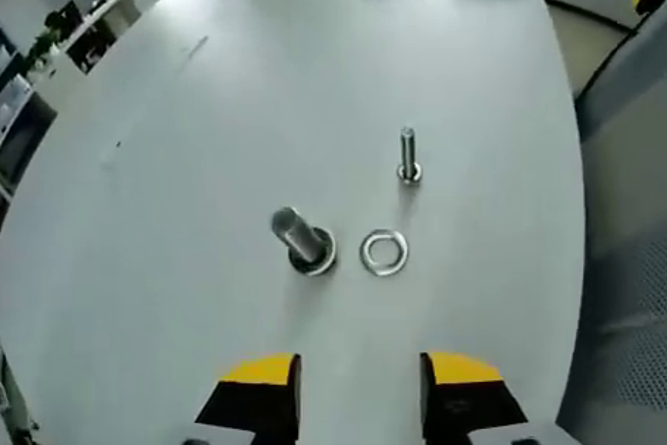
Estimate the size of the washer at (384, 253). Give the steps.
True size ≈ 3.6 cm
Opposite edges: (384, 229), (384, 276)
Size in the image = 276 - 229 = 47 px
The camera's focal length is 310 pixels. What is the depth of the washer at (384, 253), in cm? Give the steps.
Depth = focal length · true size / size in the image = 310 · 3.6 / 47 = 23.7 cm
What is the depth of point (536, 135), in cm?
24.9
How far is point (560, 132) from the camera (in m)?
0.246
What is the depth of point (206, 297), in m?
0.240
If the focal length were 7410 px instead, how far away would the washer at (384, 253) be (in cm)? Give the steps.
Depth = focal length · true size / size in the image = 7410 · 3.6 / 47 = 567.6 cm
